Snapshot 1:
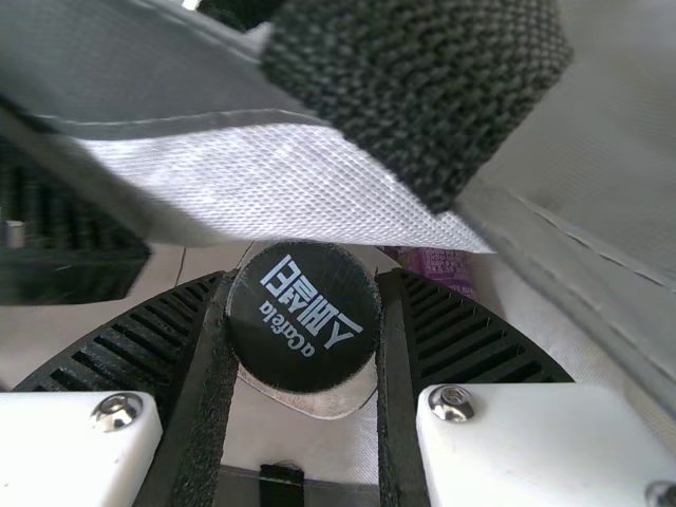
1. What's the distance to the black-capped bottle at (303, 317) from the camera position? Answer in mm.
About 96 millimetres.
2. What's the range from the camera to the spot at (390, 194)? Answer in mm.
About 82 millimetres.
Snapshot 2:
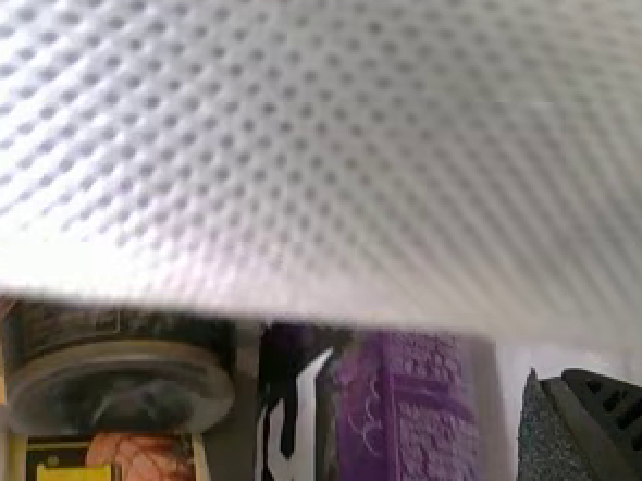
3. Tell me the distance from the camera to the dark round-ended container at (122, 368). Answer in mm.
About 200 millimetres.
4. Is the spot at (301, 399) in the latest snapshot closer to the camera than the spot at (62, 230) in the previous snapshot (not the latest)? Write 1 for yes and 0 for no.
0
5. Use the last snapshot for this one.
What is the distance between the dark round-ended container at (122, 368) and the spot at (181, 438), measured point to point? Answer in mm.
About 23 millimetres.
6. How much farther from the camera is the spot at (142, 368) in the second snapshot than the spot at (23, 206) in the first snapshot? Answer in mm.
128 millimetres.
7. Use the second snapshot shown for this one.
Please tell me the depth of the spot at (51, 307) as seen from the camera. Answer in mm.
About 210 millimetres.
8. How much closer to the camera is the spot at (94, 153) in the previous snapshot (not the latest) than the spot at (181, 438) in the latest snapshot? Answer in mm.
124 millimetres.
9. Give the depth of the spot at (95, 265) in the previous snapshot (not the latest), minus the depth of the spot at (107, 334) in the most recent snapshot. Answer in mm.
-125 millimetres.
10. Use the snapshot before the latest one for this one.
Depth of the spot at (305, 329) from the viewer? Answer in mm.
About 96 millimetres.
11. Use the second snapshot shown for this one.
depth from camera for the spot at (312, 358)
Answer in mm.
About 202 millimetres.
